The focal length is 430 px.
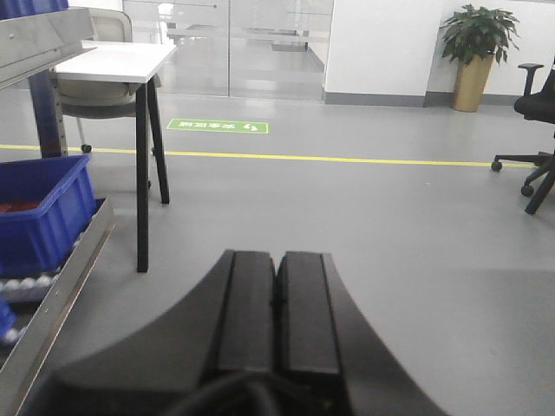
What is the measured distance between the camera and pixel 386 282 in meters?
1.63

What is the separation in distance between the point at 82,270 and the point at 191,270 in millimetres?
596

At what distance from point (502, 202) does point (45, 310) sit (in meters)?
2.25

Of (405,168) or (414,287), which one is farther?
(405,168)

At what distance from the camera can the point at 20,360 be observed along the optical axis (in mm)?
813

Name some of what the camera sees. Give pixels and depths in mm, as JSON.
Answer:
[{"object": "blue plastic bin", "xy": [42, 209], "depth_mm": 942}]

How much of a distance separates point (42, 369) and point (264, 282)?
1331 millimetres

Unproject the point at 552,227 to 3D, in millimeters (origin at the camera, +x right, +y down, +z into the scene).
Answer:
(1380, 186, 2088)

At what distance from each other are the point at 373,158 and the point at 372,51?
5.020 feet

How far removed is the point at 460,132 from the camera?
3.48m

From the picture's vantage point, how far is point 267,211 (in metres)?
2.10

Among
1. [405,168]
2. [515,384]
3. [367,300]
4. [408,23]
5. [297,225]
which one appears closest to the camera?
[515,384]

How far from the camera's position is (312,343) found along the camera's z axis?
0.271 feet

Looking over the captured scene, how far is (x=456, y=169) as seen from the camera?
8.971ft

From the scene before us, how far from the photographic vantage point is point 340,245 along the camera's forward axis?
1844mm

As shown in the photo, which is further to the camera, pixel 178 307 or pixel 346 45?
pixel 346 45

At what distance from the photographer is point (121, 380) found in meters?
0.06

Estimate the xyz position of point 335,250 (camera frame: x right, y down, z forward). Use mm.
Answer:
(288, 259, 1822)
